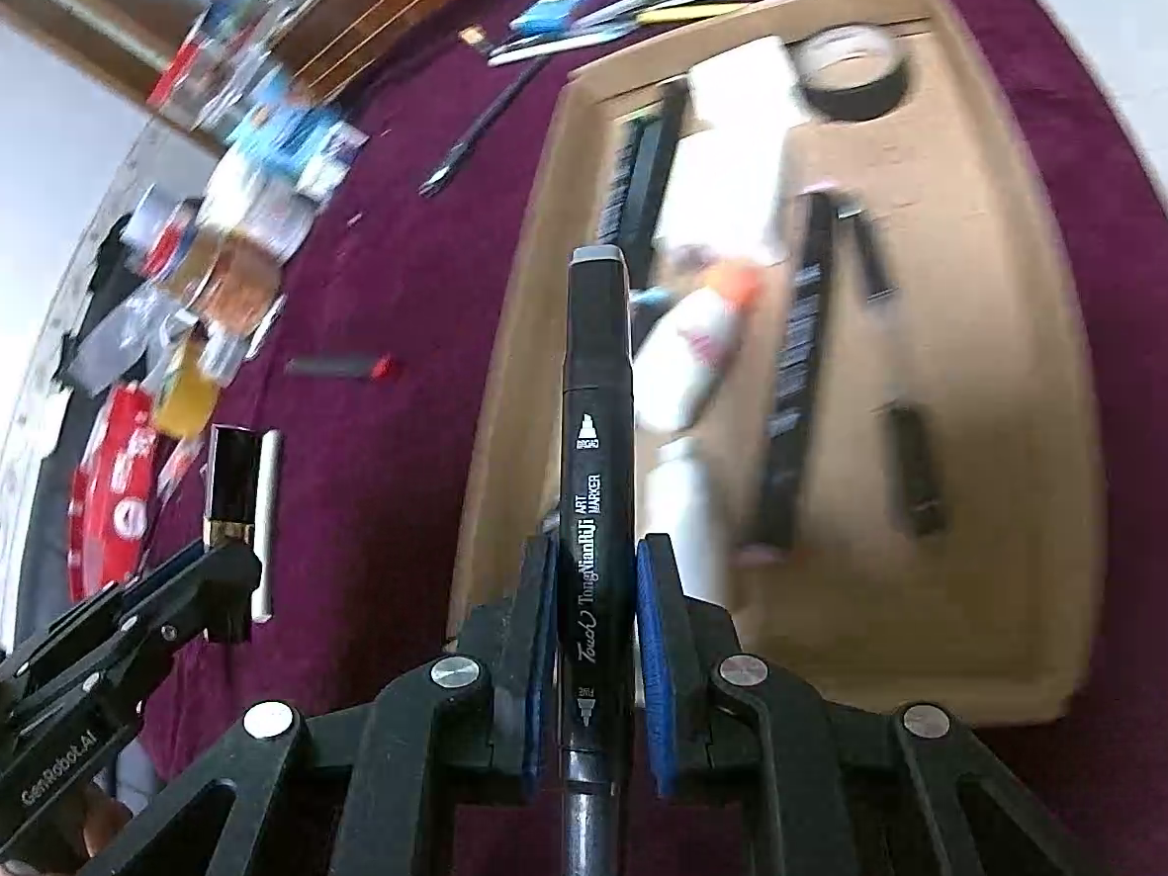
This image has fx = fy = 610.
Operator: Give your best guess for how wide the white glue bottle at pixel (689, 347) is.
Robot: Approx. 1.2 inches
Operator: Please report the distance between the lens and the tape roll at pixel (827, 57).
Robot: Approx. 9.7 inches
Operator: Would you say the white glue bottle at pixel (689, 347) or the cardboard box is farther from the camera?
Robot: The white glue bottle
